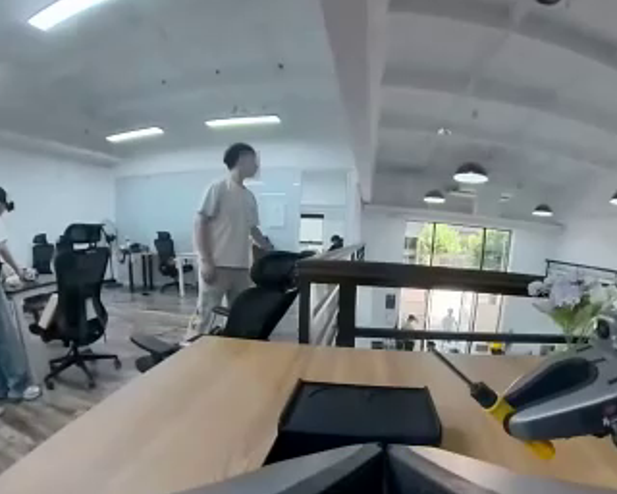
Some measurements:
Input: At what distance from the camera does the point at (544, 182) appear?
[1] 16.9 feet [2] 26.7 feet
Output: 1
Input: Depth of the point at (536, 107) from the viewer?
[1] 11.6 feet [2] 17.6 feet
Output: 1
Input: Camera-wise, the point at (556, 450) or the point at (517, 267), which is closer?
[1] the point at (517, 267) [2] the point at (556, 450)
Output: 2
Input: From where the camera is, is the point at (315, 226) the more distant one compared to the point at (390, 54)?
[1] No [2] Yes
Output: 2
